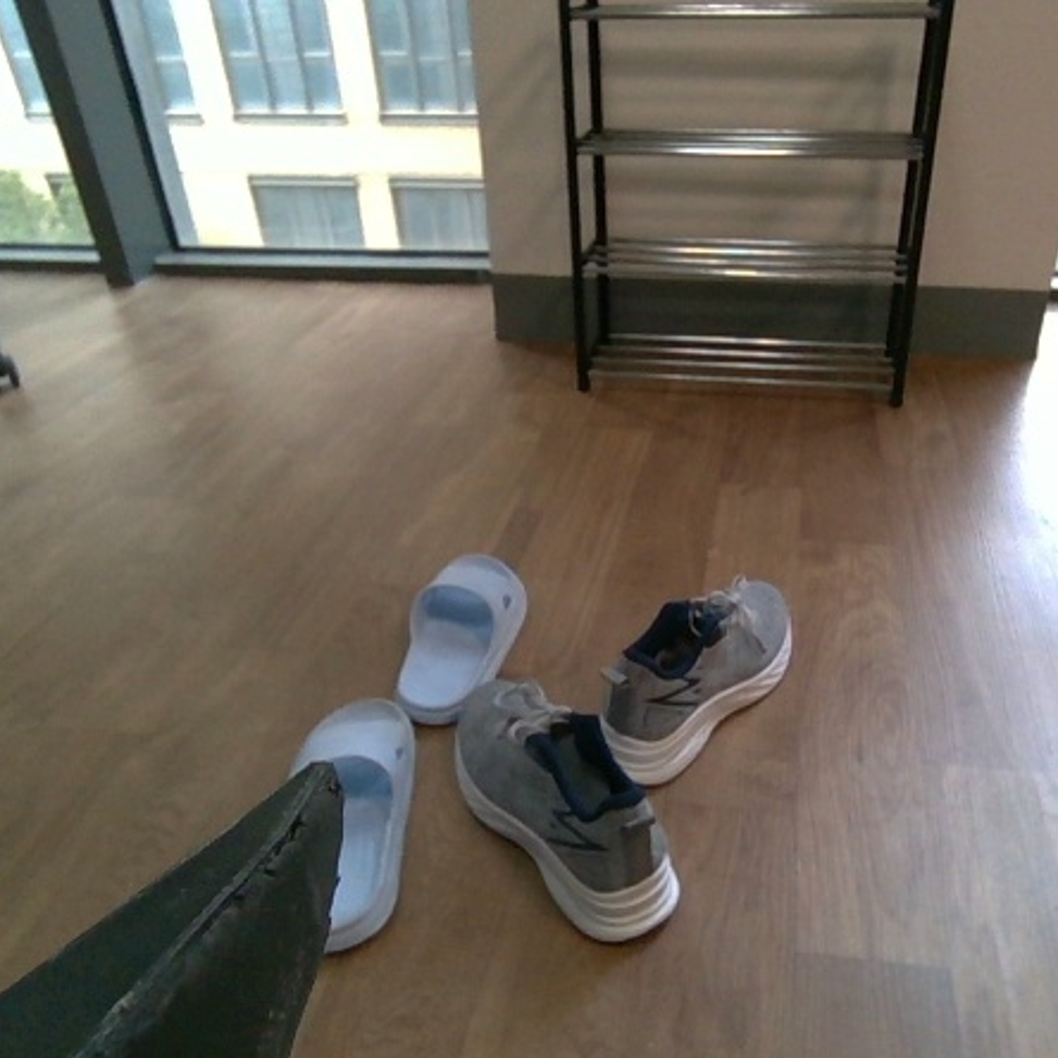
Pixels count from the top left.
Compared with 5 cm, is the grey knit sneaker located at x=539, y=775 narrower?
no

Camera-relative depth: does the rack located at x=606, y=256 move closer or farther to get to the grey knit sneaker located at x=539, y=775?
closer

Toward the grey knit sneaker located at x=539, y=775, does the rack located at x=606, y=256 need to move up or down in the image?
down

